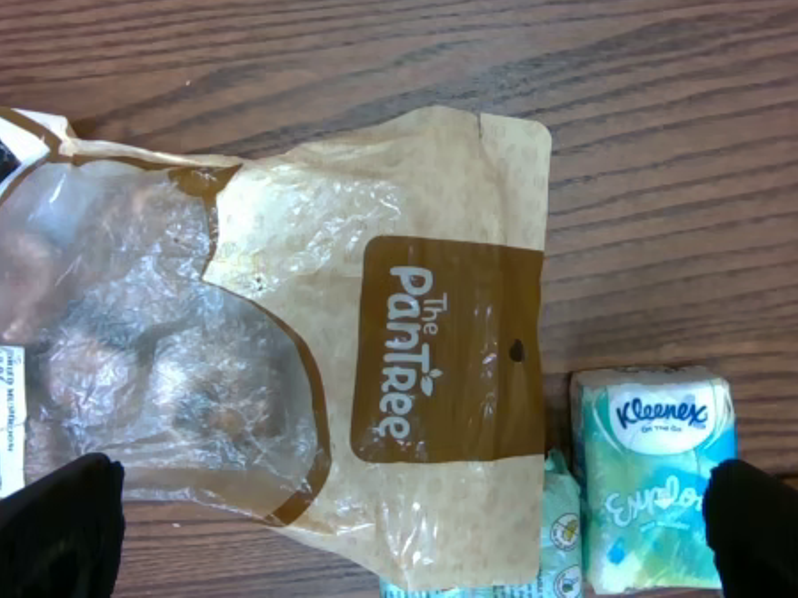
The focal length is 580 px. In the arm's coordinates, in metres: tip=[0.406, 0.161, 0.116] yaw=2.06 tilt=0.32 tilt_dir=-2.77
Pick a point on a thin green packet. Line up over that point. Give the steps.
Thin green packet: pixel (564, 488)
Where the gripper would land: (421, 360)
Error right in the picture ≈ 0.049 m
Error up in the picture ≈ -0.048 m
Picture right, in the arm's axes = (cos(yaw), sin(yaw)) = (cos(2.06), sin(2.06)) = (-0.470, 0.883)
Picture up, in the arm's axes = (-sin(yaw), cos(yaw)) = (-0.883, -0.470)
Move = error right × picture right + error up × picture up = 0.049 × (-0.470, 0.883) + (-0.048) × (-0.883, -0.470) = (0.019, 0.066) m
New position = tip + move = (0.406, 0.161) + (0.019, 0.066) = (0.425, 0.227) m
Distance to move = √(0.019² + 0.066²) = 0.069 m
Already lined up (within 0.02 m)? 0.069 ≥ 0.02, so no
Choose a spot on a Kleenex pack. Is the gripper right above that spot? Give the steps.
Kleenex pack: pixel (655, 417)
Where the gripper would land: (421, 360)
Error right in the picture ≈ 0.079 m
Error up in the picture ≈ -0.023 m
Picture right, in the arm's axes = (cos(yaw), sin(yaw)) = (cos(2.06), sin(2.06)) = (-0.470, 0.883)
Picture up, in the arm's axes = (-sin(yaw), cos(yaw)) = (-0.883, -0.470)
Move = error right × picture right + error up × picture up = 0.079 × (-0.470, 0.883) + (-0.023) × (-0.883, -0.470) = (-0.017, 0.081) m
New position = tip + move = (0.406, 0.161) + (-0.017, 0.081) = (0.389, 0.242) m
Distance to move = √((-0.017)² + 0.081²) = 0.083 m
Lined up (within 0.02 m)? 0.083 ≥ 0.02, so no
